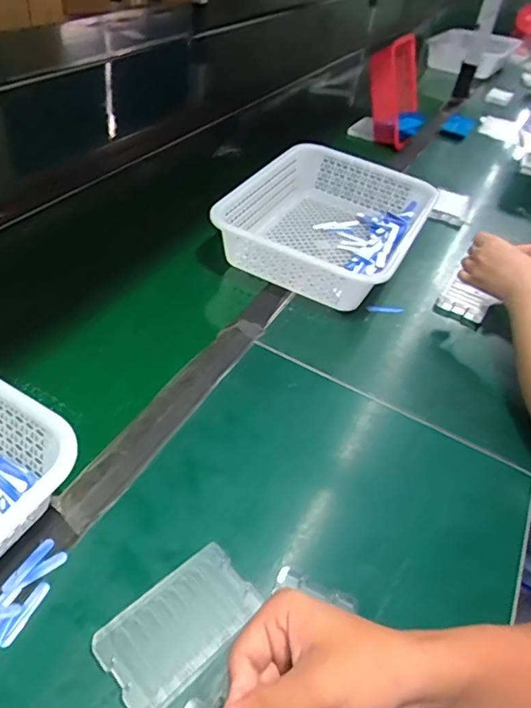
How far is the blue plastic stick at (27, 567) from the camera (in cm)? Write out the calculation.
Opposite edges: (53, 540), (2, 594)
Physical size ≈ 6.1 cm
Apparent size = √((53 - 2)² + (594 - 540)²) = 74 px
Focal length ≈ 520 px
Distance = focal length · physical size / apparent size = 520 · 6.1 / 74 = 42.9 cm
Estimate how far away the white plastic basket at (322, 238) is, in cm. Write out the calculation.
Opposite edges: (217, 201), (393, 274)
Physical size ≈ 29.7 cm
Apparent size = √((393 - 217)² + (274 - 201)²) = 191 px
Distance = focal length · physical size / apparent size = 520 · 29.7 / 191 = 80.9 cm
